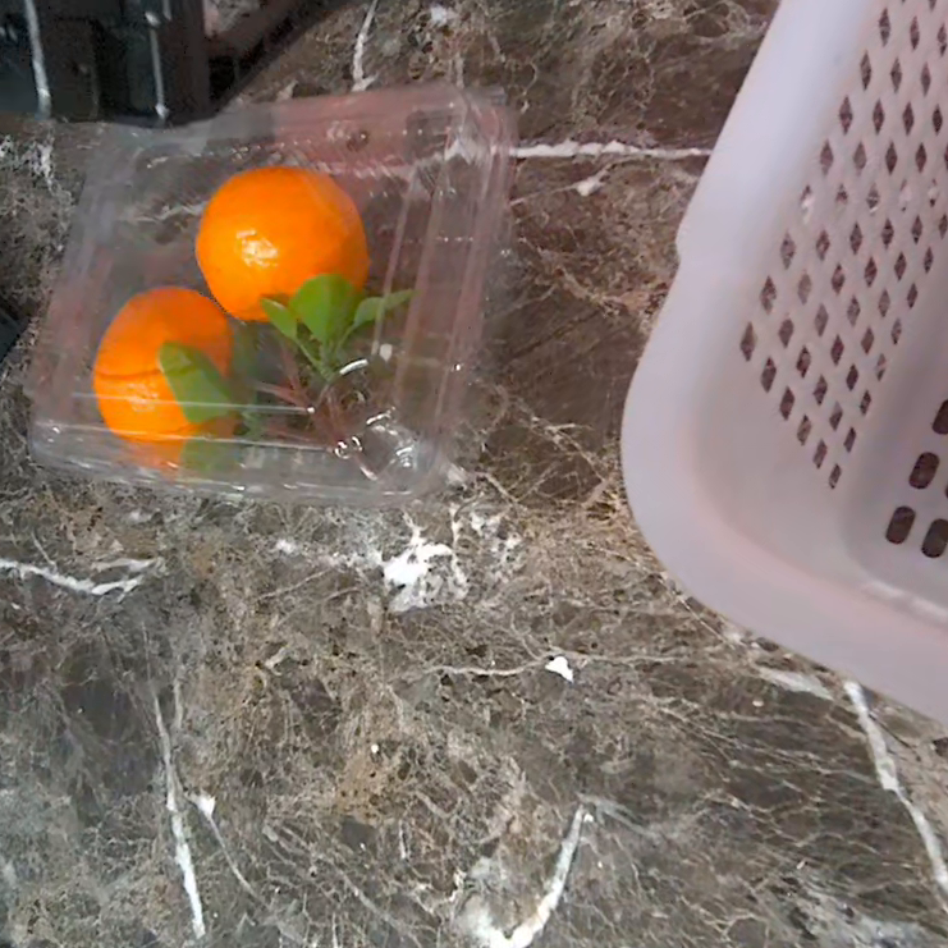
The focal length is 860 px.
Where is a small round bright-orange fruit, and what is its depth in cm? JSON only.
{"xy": [278, 232], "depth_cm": 29.5}
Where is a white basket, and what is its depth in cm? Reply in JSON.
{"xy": [900, 482], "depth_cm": 24.2}
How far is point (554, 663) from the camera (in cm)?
27.8
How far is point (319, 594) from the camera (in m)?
0.322
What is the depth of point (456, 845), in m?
0.276
